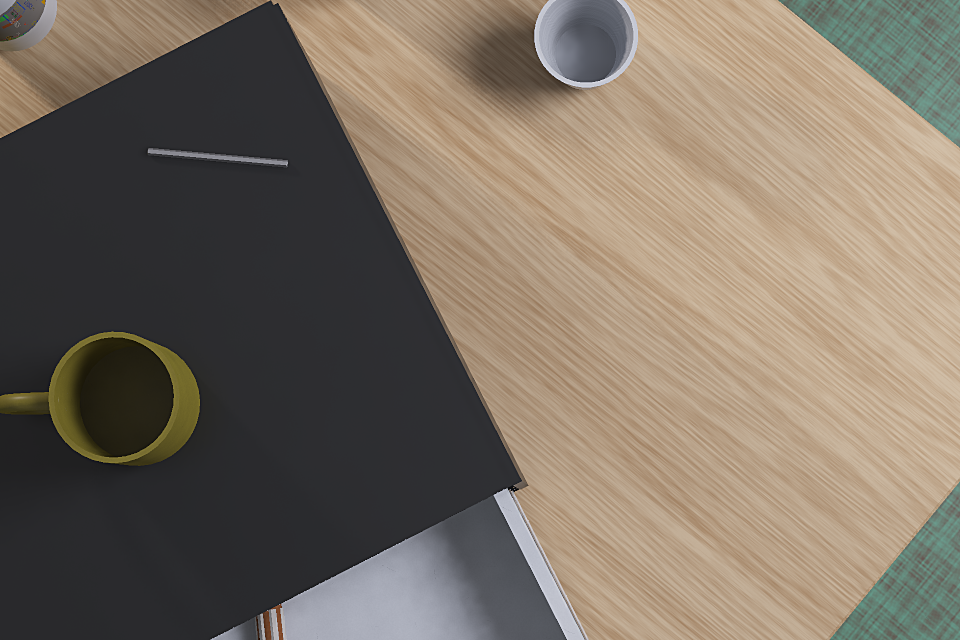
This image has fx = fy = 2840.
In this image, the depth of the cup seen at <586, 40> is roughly 189 cm.
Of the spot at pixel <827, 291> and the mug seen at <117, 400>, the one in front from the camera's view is the mug seen at <117, 400>.
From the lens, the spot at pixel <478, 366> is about 188 cm away.
